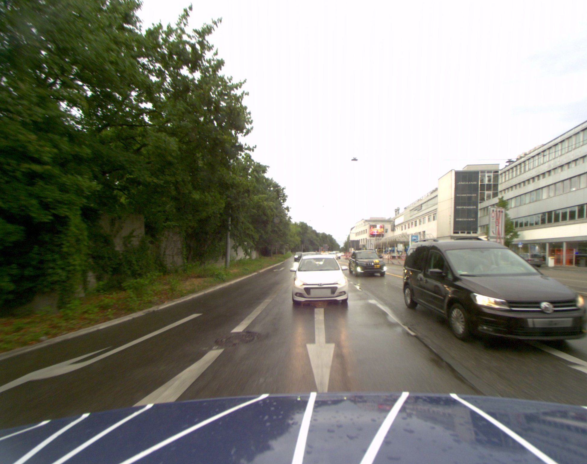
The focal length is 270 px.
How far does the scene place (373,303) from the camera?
27.0 ft

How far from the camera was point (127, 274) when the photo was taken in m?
11.3

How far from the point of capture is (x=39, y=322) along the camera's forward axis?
660 cm

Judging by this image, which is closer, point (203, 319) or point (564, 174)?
point (203, 319)

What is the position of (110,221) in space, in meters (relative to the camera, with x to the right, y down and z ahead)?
(-7.26, -0.33, 11.65)

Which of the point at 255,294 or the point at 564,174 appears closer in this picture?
the point at 255,294

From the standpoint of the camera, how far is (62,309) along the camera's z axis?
7.38 metres

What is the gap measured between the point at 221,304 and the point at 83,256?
4041mm

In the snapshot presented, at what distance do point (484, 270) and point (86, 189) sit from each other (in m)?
8.98

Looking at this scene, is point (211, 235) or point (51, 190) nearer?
point (51, 190)

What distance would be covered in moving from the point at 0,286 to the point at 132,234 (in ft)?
19.9

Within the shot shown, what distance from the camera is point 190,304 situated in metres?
9.94

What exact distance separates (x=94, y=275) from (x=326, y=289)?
353 inches

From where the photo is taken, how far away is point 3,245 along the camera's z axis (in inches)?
236

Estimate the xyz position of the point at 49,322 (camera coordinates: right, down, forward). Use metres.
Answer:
(-5.64, 2.15, 6.67)

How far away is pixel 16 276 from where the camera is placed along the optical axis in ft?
24.5

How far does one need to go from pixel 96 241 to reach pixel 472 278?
40.9 feet

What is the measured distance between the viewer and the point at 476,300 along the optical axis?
401 cm

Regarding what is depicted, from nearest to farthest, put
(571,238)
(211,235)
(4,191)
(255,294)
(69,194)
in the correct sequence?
1. (4,191)
2. (69,194)
3. (255,294)
4. (211,235)
5. (571,238)

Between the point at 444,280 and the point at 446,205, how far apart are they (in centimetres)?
6206

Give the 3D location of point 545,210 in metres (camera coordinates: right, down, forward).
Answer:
(34.31, -2.89, 34.63)

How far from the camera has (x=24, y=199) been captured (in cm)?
640

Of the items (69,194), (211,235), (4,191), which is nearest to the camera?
(4,191)
